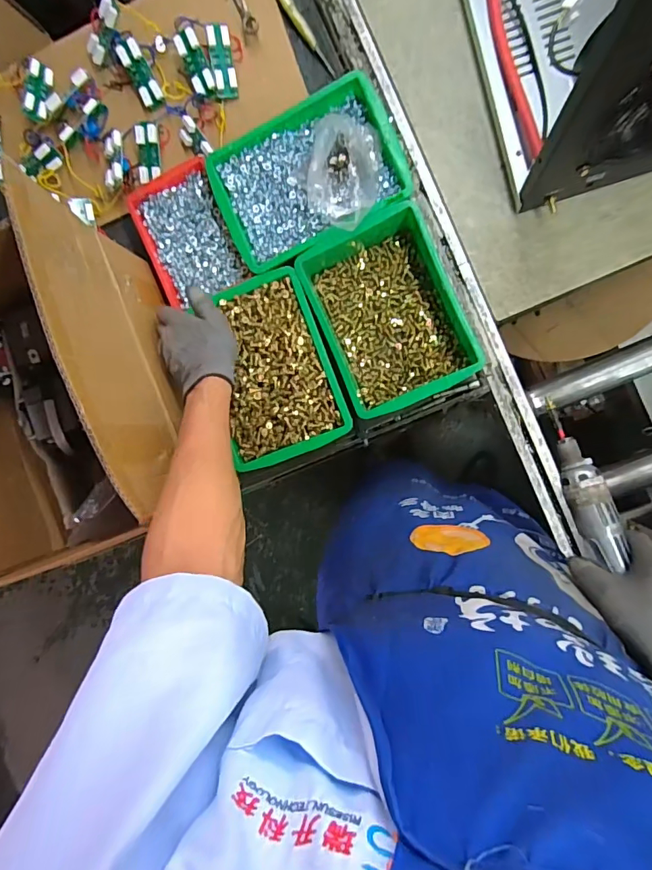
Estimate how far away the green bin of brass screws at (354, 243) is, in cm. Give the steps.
Edge pixels: (348, 233), (423, 402)
Physical span: about 25.7 cm
Apparent span = sqrt((423 - 348)^2 + (402 - 233)^2) = 185 px
Focal length: about 470 px
Depth = focal length * physical span / apparent span = 470 * 25.7 / 185 = 65.3 cm
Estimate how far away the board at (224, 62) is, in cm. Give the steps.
Edge pixels: (214, 23), (228, 100)
Physical span: about 11.3 cm
Apparent span = sqrt((228 - 214)^2 + (100 - 23)^2) = 78 px
Depth = focal length * physical span / apparent span = 470 * 11.3 / 78 = 68.1 cm
